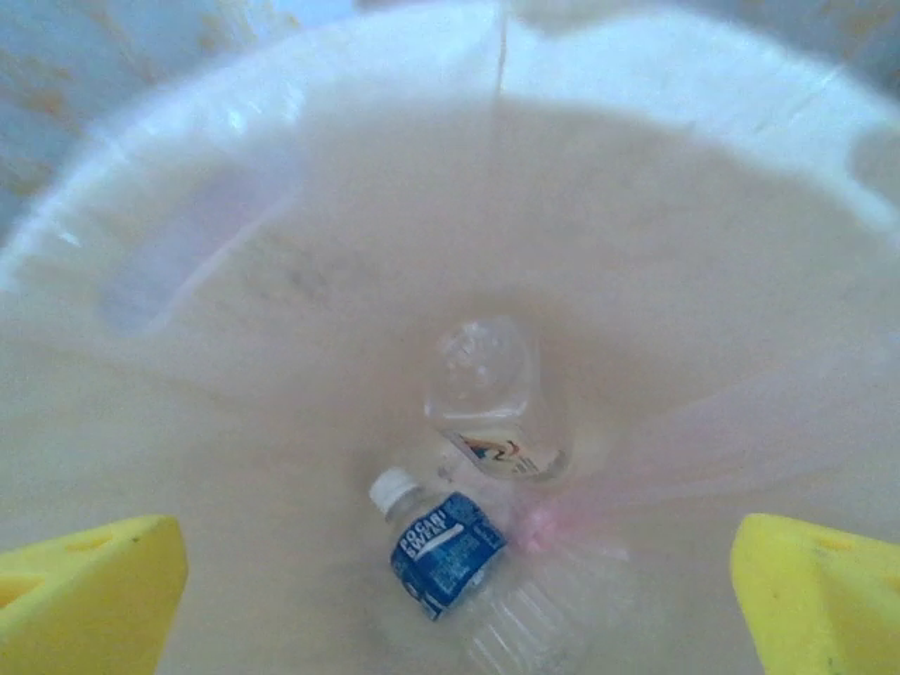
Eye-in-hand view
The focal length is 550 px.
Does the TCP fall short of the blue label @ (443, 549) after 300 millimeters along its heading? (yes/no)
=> no
